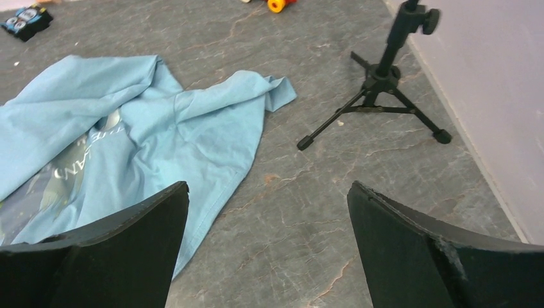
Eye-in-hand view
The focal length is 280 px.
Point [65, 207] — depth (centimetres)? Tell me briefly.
The estimated depth of point [65, 207] from the camera is 31.3 centimetres.
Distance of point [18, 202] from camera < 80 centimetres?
Yes
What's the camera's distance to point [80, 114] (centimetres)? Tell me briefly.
Looking through the camera, point [80, 114] is about 35.6 centimetres away.
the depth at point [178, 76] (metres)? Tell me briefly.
The estimated depth of point [178, 76] from the camera is 0.429 metres.
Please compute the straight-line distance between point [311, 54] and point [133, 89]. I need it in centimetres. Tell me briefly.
As the crow flies, point [311, 54] to point [133, 89] is 27.4 centimetres.
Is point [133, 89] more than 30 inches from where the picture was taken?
No
